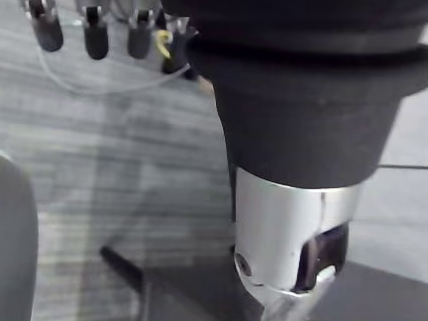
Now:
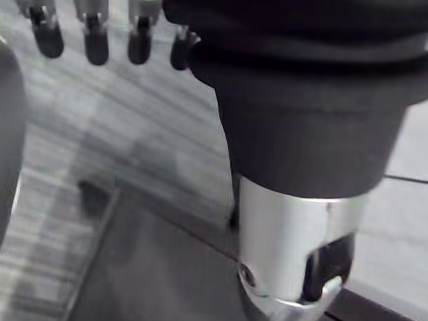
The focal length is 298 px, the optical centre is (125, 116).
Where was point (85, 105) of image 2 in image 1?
[85, 177]
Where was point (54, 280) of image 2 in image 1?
out of view
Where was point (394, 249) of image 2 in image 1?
[397, 235]
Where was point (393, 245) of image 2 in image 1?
[395, 231]
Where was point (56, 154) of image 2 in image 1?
[73, 232]
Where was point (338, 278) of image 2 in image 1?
on the gripper
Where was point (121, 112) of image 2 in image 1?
[120, 169]
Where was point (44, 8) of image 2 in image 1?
on the gripper
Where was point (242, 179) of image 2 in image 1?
on the gripper
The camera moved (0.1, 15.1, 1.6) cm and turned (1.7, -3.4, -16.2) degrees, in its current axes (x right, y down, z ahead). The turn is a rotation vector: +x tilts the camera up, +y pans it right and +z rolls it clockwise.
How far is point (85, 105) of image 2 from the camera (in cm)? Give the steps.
Match in image 1: (85, 177)
Lens distortion: small
Without the rotation = (85, 177) rotated by (-1.7, 3.4, 16.2) degrees = (86, 175)
Disparity in y = 175 - 105 = 70 px
Pixels from centre = 175 - 116 = 59 px
Depth = (focal length * move down - pixels from centre * move ahead) / disparity = (298 * 15.1 - 59 * 1.6) / 70 = (4499.8 - 94.4) / 70 = 4405.4 / 70 = 62.9 cm
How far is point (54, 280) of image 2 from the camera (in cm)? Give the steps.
Match in image 1: out of view, so can't triangulate
Depth ≈ 61.0 cm
